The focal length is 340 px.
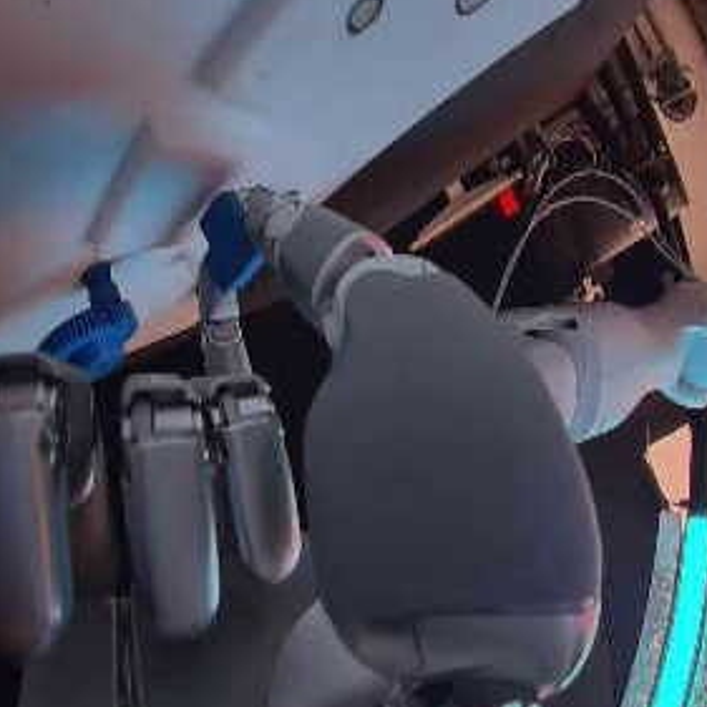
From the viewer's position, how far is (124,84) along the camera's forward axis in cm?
5.7

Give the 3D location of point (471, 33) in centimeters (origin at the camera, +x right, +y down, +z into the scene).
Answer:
(5.5, -10.8, 11.8)

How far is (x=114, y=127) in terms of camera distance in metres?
0.065

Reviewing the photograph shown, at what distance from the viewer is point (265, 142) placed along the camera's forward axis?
0.112 metres

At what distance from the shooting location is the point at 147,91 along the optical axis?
2.49 inches

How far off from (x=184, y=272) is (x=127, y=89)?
0.136 meters

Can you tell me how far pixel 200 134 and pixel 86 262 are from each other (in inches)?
2.62

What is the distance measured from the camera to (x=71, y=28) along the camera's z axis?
0.037 m

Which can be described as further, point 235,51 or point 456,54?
point 456,54

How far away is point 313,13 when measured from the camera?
0.069 metres

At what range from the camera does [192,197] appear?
0.110m

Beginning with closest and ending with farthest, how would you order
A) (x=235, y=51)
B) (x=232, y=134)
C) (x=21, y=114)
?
1. (x=21, y=114)
2. (x=235, y=51)
3. (x=232, y=134)

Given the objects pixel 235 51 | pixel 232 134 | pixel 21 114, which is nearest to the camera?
pixel 21 114

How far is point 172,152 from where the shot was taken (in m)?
0.081

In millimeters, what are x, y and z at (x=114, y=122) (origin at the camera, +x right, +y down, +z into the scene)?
(-58, -47, 64)

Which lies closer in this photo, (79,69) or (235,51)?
(79,69)

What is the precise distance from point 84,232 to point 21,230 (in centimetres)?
2.5

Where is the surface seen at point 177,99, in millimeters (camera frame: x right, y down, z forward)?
(-45, -54, 72)

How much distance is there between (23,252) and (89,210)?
0.025m

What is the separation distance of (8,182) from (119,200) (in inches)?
1.38

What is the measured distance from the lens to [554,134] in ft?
3.281

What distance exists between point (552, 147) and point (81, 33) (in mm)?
1365

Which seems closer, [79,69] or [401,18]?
[79,69]
